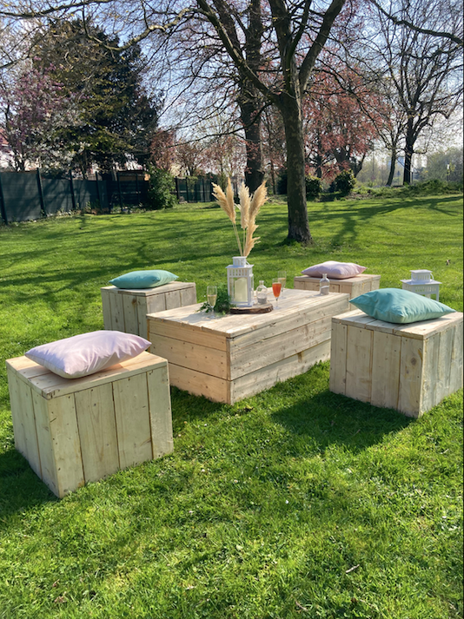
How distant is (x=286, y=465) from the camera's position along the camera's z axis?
247 centimetres

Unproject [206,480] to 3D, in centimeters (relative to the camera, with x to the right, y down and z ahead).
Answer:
(-14, 91, 241)

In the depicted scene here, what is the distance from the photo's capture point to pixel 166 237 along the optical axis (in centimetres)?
1076

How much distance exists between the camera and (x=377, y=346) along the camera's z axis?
3.03 m

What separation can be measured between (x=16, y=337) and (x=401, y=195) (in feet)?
36.1

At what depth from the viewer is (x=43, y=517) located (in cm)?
216

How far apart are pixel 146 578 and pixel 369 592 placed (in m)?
0.85

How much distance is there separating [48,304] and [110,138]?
8.54m

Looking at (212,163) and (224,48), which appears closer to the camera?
(224,48)

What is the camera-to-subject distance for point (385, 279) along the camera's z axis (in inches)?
258

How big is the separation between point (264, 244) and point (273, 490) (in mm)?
7498

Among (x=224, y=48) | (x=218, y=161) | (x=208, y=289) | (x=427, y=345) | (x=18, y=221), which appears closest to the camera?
(x=427, y=345)

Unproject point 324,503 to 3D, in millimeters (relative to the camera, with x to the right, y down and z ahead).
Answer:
(440, 926, 2158)

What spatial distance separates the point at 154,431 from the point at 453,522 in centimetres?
155

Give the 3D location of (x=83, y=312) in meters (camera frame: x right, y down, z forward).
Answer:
(-1.80, 0.04, 5.50)

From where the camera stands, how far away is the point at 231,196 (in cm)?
344

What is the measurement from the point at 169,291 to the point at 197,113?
549cm

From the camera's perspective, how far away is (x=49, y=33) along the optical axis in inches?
217

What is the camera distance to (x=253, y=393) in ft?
11.1

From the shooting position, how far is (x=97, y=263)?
816 cm

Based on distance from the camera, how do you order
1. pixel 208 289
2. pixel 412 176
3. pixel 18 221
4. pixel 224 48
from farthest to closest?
1. pixel 18 221
2. pixel 224 48
3. pixel 208 289
4. pixel 412 176

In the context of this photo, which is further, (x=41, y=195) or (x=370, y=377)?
(x=41, y=195)
